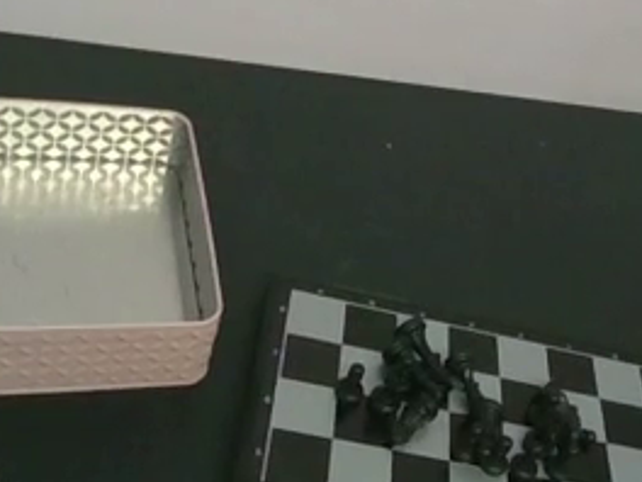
What depth does the camera see the spot at 538,264 at? No need to be exact. Reply in plain English.
Answer: Its depth is about 66 centimetres.
Ranking the spot at 137,45 and the spot at 178,402 by distance from the camera, which comes out farther? Reply in plain English.
Answer: The spot at 137,45 is further away.
From the camera's viewpoint, is the spot at 436,366 closer in than the spot at 134,91? Reply YES or NO.
Answer: YES
the camera and the spot at 370,288 less than 80 centimetres apart? Reply YES or NO.
Answer: YES
Depth of the spot at 212,122 from the viewer? No need to be exact. Reply in plain English.
Answer: Maybe 69 centimetres.
Judging from the image, how far is the spot at 370,288 from the spot at 137,45? No need to be exact. Reply in plain English.
Answer: 29 centimetres or so.
Q: distance between the spot at 436,366 and the spot at 178,402? No need to be exact. Reply in plain English.
Answer: Roughly 14 centimetres in a straight line.
